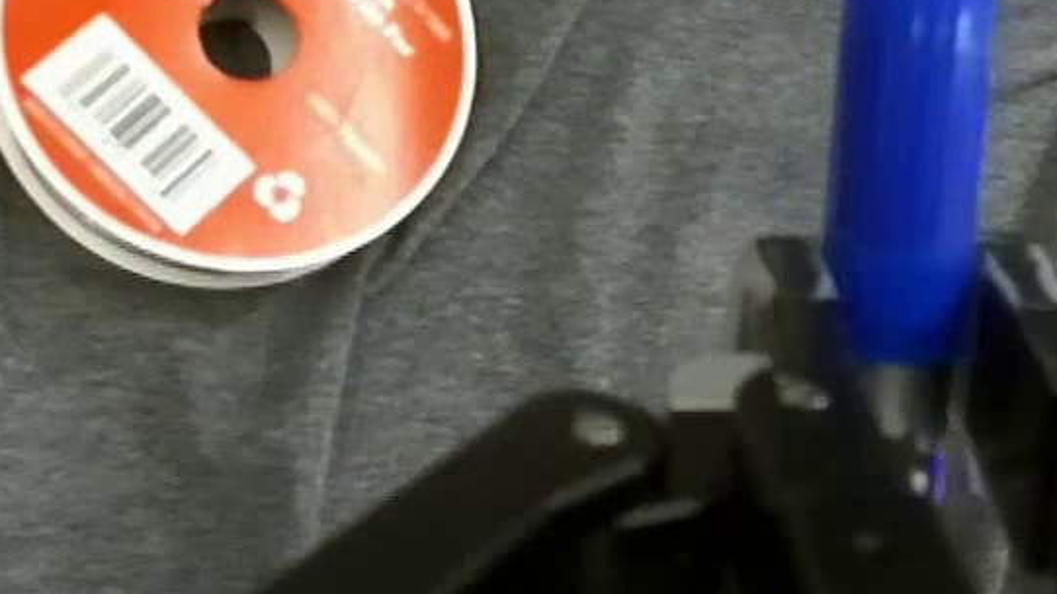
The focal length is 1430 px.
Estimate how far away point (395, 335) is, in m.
0.323
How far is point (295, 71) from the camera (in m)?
0.303
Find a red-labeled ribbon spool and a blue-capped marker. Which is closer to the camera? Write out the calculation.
Red-labeled ribbon spool: pixel (337, 63), depth ≈ 30.6 cm
Blue-capped marker: pixel (913, 120), depth ≈ 16.2 cm
Depths: 16.2 < 30.6
Answer: blue-capped marker
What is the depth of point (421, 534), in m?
0.106
